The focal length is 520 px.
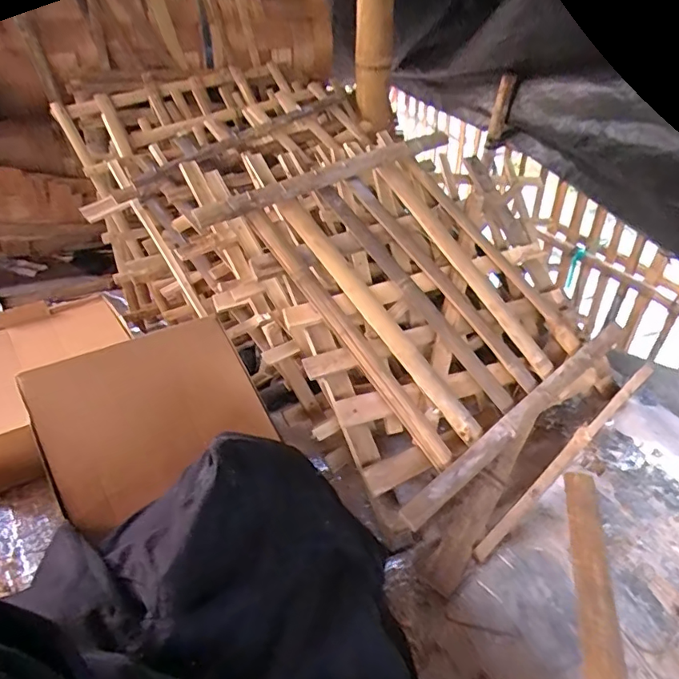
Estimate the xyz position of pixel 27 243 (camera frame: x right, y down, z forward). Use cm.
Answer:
(-65.0, -20.0, 107.5)

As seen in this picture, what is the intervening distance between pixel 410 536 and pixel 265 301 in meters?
0.420

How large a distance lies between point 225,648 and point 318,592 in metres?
0.097

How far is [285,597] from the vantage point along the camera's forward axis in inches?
18.20

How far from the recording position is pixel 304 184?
0.846m

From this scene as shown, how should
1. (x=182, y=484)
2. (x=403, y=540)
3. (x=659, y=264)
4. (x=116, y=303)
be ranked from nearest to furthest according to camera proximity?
(x=182, y=484), (x=403, y=540), (x=116, y=303), (x=659, y=264)

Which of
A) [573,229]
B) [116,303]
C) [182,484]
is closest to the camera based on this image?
[182,484]

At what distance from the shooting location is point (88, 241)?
45.21 inches

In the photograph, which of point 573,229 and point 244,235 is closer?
point 244,235

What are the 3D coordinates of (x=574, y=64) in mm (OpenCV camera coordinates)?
(704, -824, 1544)

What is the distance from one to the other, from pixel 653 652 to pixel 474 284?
529 millimetres

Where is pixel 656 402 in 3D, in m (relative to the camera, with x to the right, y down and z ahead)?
(0.545, 0.108, 0.887)

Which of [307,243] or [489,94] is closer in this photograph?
[307,243]

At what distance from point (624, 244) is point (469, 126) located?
2.628ft

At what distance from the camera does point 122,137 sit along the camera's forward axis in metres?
1.124

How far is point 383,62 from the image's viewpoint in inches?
46.54

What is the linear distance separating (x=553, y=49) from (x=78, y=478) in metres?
1.703

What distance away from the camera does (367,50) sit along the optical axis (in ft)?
3.744

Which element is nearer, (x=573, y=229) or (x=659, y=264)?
(x=659, y=264)

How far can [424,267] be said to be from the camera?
809 millimetres

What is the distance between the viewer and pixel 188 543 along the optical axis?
43.2 centimetres

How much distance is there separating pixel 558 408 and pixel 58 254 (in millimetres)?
1085

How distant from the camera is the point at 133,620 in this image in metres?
0.413
